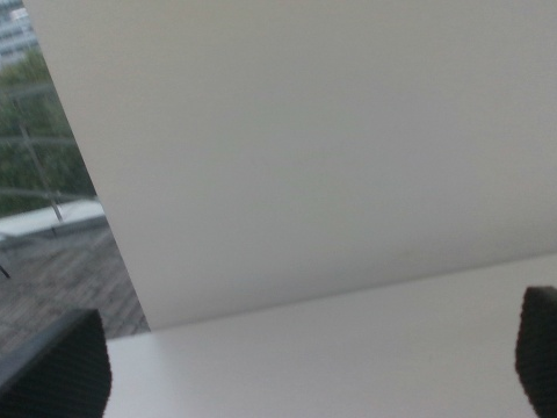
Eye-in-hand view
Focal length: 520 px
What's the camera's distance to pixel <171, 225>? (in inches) about 24.7 in
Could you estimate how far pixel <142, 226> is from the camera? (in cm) about 62.9 cm
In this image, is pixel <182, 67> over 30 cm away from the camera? yep
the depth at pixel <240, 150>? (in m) about 0.589 m
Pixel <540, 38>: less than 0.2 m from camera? nope
